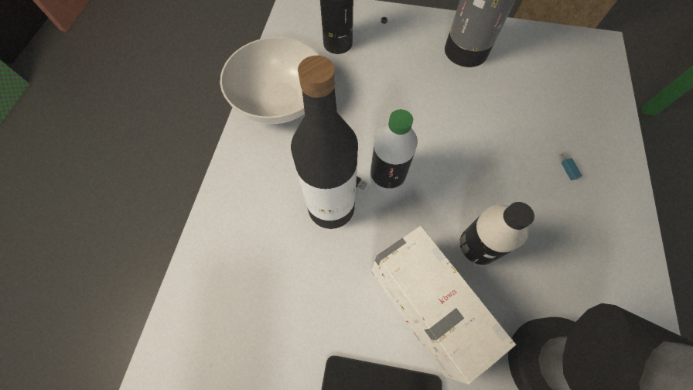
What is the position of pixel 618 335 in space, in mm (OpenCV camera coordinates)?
(239, 123, 298)

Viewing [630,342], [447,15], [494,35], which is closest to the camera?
[630,342]

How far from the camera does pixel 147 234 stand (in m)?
1.27

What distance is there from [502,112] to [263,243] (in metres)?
0.49

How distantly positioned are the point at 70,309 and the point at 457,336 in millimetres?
1348

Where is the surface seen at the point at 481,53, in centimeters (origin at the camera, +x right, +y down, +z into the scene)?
(25.5, -26.8, 64.2)

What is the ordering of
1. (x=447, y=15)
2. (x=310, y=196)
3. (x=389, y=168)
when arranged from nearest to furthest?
1. (x=310, y=196)
2. (x=389, y=168)
3. (x=447, y=15)

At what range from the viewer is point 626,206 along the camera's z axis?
21.73 inches

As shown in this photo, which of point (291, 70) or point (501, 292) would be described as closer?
point (501, 292)

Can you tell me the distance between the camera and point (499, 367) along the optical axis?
457 mm

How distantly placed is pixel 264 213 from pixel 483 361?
14.35 inches

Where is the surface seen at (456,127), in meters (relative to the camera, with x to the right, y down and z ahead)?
(0.200, -0.123, 0.615)

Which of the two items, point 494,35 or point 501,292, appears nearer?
point 501,292

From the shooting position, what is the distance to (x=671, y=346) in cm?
27.6

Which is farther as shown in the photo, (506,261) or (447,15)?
(447,15)

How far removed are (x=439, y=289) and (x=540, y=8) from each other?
64.82 inches

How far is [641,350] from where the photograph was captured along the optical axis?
0.923 ft

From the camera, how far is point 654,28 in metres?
1.71

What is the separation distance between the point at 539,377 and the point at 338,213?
0.33 metres

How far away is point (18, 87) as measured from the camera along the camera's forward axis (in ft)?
4.97

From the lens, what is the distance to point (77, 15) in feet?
5.70

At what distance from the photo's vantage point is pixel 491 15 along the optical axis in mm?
566

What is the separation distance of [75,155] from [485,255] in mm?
1643
